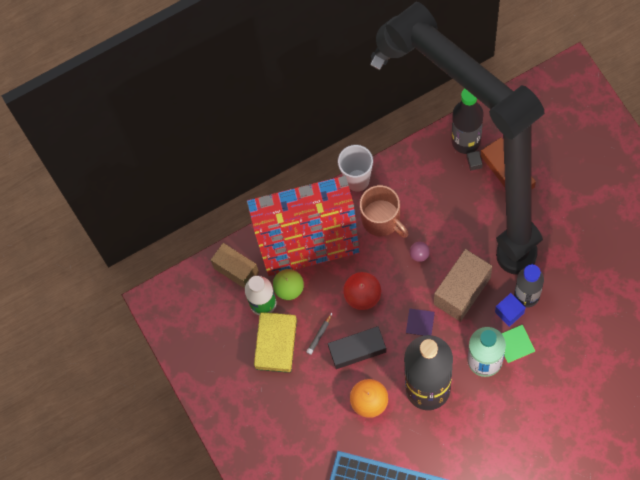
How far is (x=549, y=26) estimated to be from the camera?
3976 mm

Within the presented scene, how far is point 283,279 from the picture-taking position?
3.078 m

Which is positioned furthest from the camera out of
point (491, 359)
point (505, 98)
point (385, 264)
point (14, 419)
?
point (14, 419)

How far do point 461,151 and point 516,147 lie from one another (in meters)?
0.584

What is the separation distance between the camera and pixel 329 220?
292.1cm

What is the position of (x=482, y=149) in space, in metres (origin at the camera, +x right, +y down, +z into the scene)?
(0.327, -0.182, 3.162)

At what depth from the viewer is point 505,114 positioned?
2511 millimetres

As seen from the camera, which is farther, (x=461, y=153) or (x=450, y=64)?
(x=461, y=153)

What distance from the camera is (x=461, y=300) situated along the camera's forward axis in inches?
118.76

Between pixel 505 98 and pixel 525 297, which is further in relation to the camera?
pixel 525 297

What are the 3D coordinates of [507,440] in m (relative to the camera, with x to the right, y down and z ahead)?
(0.359, 0.384, 3.007)

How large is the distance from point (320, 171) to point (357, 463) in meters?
1.078

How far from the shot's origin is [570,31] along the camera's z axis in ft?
13.017

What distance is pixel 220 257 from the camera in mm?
3097

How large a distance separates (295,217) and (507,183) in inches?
15.54

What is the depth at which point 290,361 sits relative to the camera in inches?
120.09

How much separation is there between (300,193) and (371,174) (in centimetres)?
34.4
